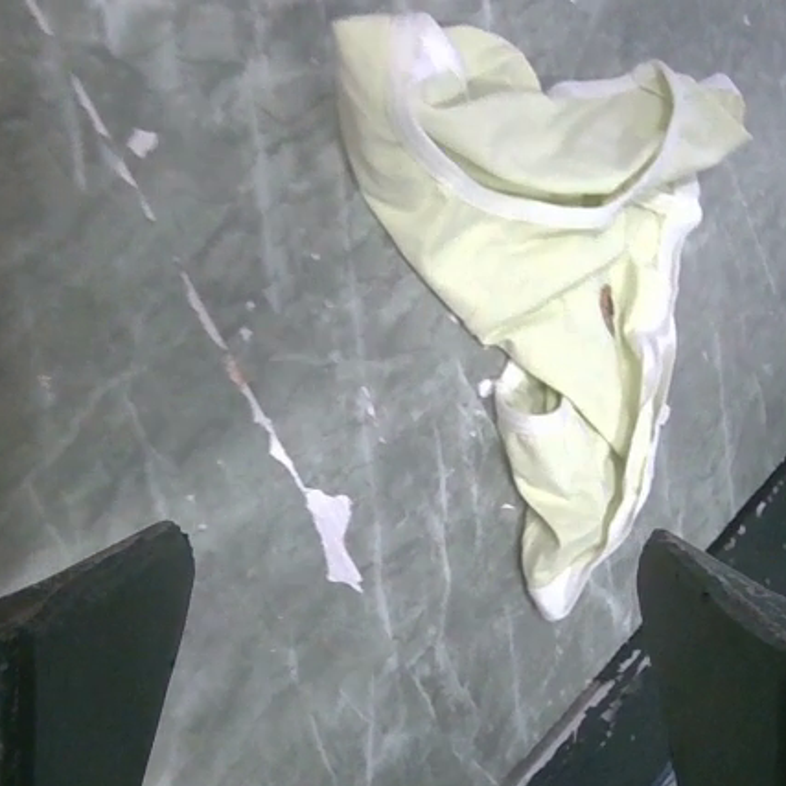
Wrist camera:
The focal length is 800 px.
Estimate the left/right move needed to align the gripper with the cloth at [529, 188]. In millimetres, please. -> right: 35
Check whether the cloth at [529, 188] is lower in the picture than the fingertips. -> no
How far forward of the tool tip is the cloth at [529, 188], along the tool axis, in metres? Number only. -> 0.170
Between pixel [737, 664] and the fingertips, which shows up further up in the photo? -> the fingertips
